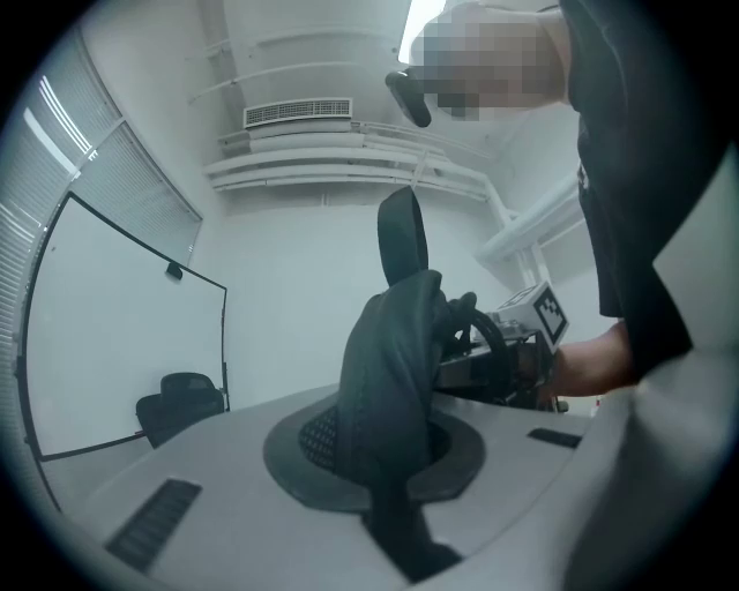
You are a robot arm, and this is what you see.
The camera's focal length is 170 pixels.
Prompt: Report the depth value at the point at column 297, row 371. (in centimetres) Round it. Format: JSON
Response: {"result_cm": 122}

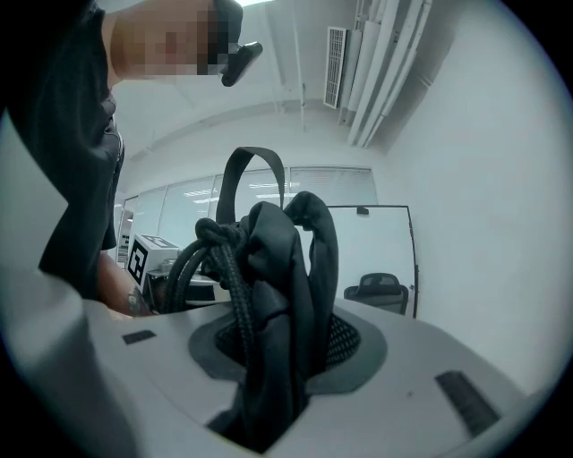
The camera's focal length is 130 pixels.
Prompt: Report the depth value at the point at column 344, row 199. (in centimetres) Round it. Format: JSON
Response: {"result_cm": 152}

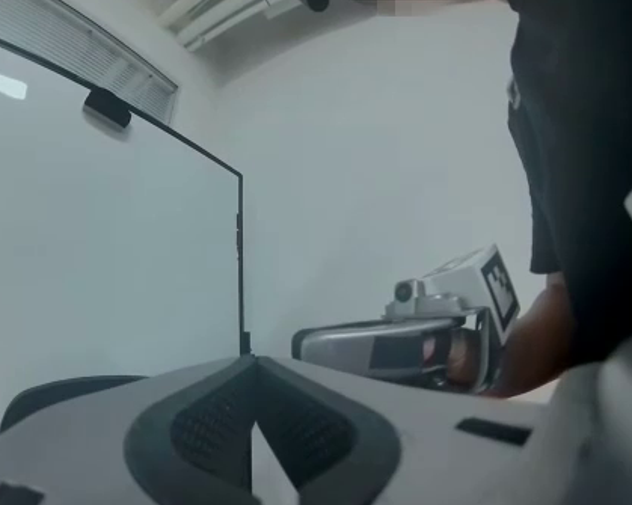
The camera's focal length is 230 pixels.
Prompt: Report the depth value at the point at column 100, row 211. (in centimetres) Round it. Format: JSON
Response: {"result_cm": 32}

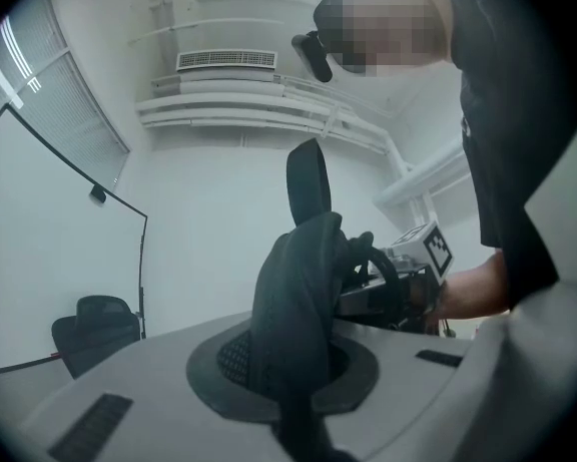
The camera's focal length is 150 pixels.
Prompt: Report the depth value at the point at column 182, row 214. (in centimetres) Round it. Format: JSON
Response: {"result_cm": 117}

